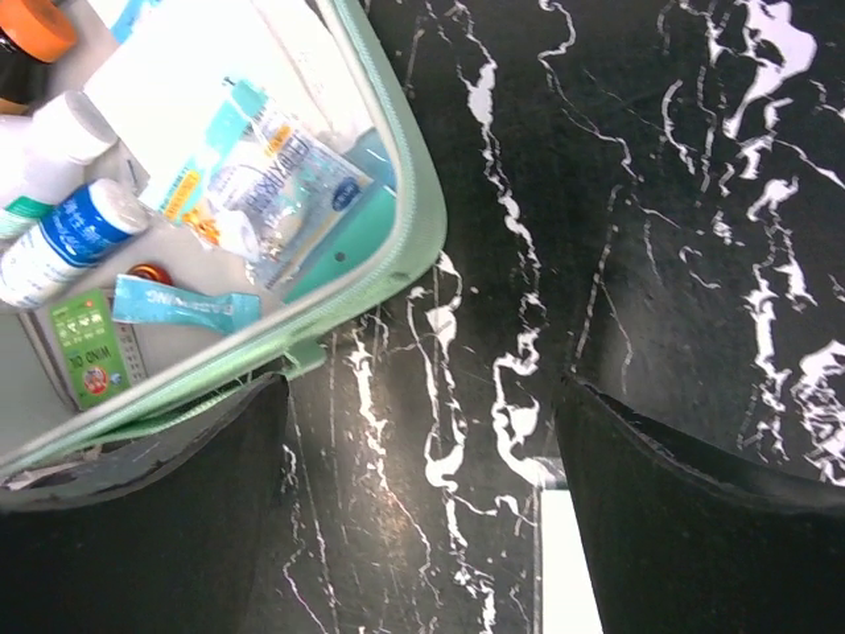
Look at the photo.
> How deep is the white bottle at pixel 101,217 relative to the fingertips, in the gripper's pointing direction? No need to be exact.
approximately 116 mm
> How far forward of the tool tip is the lid at pixel 71,126, along the tool axis? No need to be exact.
approximately 143 mm
> Estimate the camera's range to the orange cap at pixel 36,25. No need to be exact.
approximately 238 mm
> Which direction, left or right, aligns the end effector with the lid at pixel 71,126?
left
> How much left-right adjustment before the fingers are lined up with the white bottle at pixel 101,217? No need to be exact.
left: 155 mm
> quick check: the orange cap at pixel 36,25 left or right of the tool tip
left
